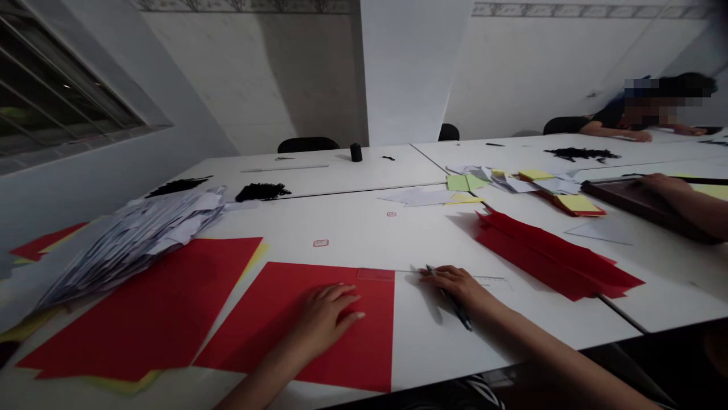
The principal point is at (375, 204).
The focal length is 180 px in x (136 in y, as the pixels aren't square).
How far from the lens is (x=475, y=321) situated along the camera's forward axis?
11.11 inches

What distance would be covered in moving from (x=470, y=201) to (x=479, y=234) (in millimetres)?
187

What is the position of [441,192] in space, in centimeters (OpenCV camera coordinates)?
(24.4, -6.0, 66.3)

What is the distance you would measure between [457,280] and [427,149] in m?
0.97

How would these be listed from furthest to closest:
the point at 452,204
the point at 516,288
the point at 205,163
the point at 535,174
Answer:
the point at 205,163, the point at 535,174, the point at 452,204, the point at 516,288

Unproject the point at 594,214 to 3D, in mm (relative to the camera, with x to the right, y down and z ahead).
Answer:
(658, 38, 539)

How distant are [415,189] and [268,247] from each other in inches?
20.60

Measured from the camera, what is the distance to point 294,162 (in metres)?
0.93

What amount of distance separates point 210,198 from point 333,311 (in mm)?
511

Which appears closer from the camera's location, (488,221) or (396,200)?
(488,221)

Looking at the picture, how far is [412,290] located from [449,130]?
1.73 m

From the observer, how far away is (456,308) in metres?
0.30

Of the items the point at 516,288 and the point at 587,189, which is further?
the point at 587,189

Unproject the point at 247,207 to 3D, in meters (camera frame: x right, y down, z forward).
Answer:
(-0.436, 0.012, 0.613)

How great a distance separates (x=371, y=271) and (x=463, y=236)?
0.27 metres

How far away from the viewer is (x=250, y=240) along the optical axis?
0.47 meters

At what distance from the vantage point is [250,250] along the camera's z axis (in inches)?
17.76

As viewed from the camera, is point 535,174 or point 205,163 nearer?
point 535,174

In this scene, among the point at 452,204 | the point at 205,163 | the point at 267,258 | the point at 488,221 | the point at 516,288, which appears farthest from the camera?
the point at 205,163

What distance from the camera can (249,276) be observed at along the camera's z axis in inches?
15.49

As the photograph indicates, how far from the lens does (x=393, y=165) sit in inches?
34.48

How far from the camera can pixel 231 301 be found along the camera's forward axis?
0.35 meters

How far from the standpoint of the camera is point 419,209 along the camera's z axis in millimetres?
586
